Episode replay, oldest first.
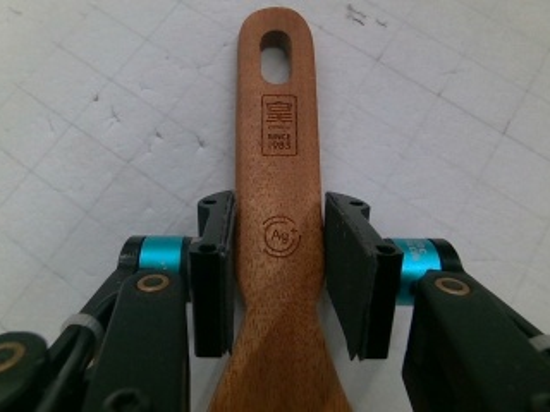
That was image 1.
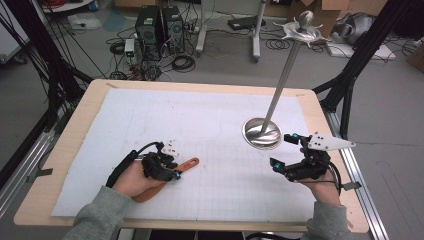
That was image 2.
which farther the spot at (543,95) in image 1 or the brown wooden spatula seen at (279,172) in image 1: the spot at (543,95) in image 1
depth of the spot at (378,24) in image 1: 14 centimeters
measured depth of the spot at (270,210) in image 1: 9 centimeters
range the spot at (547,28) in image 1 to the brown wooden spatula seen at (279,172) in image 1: 12 centimeters
